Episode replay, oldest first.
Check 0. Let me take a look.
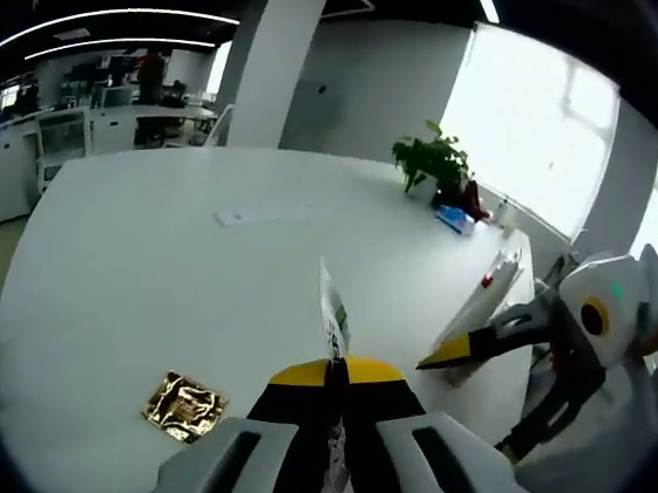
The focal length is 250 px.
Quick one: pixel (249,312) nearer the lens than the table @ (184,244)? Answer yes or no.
yes
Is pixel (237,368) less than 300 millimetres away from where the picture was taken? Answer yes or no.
yes
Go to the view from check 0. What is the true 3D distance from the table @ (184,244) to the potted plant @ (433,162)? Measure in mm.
The potted plant @ (433,162) lies at a distance from the table @ (184,244) of about 939 millimetres.
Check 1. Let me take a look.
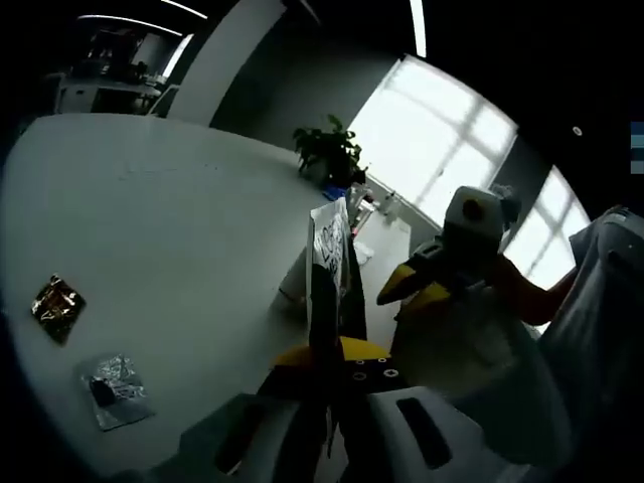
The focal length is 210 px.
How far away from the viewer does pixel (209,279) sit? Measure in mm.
Pixel (209,279) sits 237 millimetres from the camera.
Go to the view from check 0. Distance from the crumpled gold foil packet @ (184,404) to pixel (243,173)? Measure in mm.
The segment joining pixel (243,173) and the crumpled gold foil packet @ (184,404) has a length of 645 millimetres.
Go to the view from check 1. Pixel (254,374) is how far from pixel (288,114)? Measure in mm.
The vector from pixel (288,114) to pixel (254,374) has a length of 2998 millimetres.
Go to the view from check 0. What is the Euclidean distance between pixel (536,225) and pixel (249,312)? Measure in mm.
The direct distance between pixel (536,225) and pixel (249,312) works out to 2532 millimetres.
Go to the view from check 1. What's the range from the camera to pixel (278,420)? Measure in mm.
In camera coordinates, pixel (278,420) has a depth of 45 millimetres.
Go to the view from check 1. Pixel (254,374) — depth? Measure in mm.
Looking through the camera, pixel (254,374) is about 171 millimetres away.
